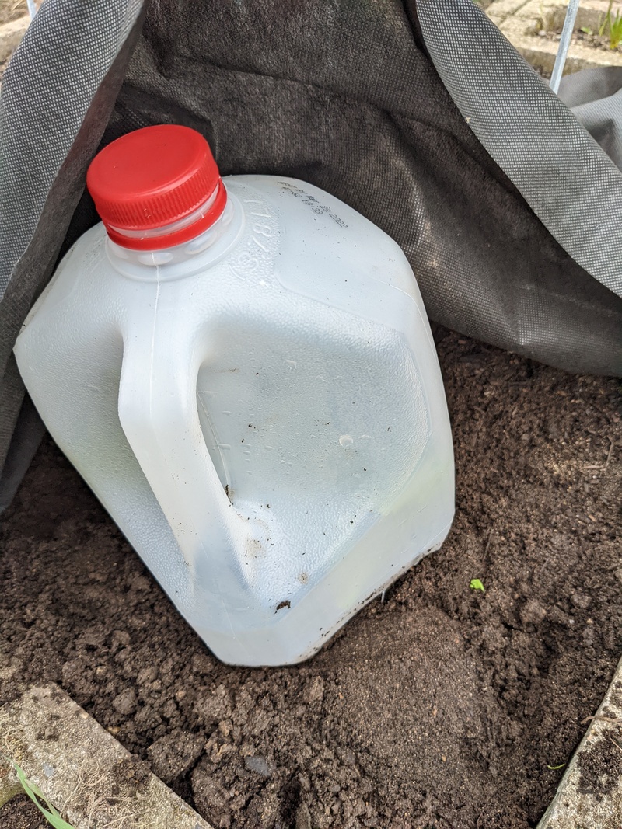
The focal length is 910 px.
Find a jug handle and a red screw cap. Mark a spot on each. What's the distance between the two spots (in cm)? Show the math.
Jug handle: pixel (176, 444), depth ≈ 34.2 cm
Red screw cap: pixel (156, 187), depth ≈ 32.2 cm
Difference across the image ≈ 9.2 cm
Depth difference = 34.2 - 32.2 = 2.0 cm
Total distance = √(difference across the image² + depth difference²) = √(9.2² + 2.0²) = 9.4 cm
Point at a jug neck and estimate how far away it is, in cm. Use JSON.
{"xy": [182, 252], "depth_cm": 34.3}
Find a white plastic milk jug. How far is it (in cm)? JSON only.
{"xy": [243, 395], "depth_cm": 37.3}
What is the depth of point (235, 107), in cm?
39.9
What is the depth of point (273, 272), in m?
0.35
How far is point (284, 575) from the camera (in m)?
0.40
